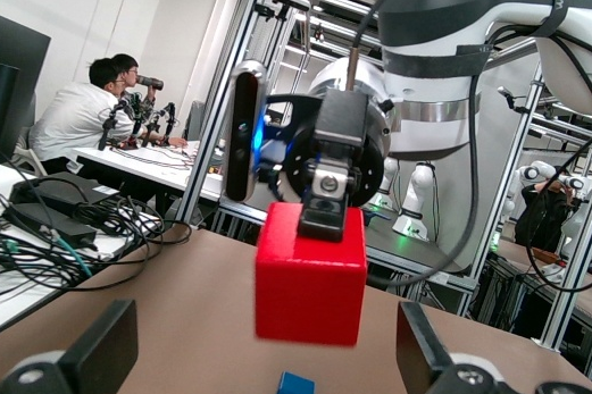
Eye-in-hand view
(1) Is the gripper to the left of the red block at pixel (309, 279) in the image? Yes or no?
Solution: Yes
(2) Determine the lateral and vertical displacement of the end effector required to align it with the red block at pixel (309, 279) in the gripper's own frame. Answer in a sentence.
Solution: Aligning the claw with the red block at pixel (309, 279) in gripper coordinates takes 1.8 centimetres to the right and 3.1 centimetres down.
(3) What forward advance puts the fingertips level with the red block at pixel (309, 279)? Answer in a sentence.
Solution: The forward distance from the fingertips along the gripper's pointing direction to the red block at pixel (309, 279) is 10.4 centimetres.
